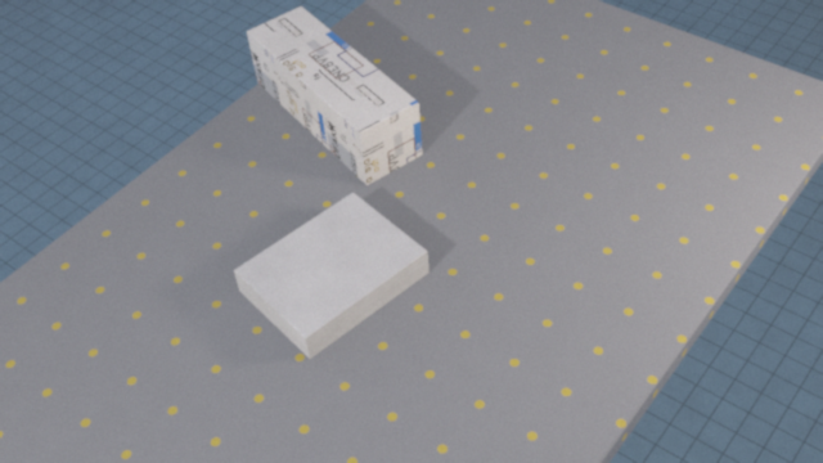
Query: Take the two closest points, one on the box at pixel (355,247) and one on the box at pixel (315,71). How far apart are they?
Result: 1.7 in
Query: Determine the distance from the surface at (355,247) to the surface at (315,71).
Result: 9.4 in
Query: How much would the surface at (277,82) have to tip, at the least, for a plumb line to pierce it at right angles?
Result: 90 deg
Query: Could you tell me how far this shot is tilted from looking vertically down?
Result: 43 deg
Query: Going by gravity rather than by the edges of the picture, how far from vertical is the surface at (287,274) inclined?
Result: 90 deg
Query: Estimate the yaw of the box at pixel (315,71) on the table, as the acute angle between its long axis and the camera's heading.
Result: 33 deg
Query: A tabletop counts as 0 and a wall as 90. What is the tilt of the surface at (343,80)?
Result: 0 deg
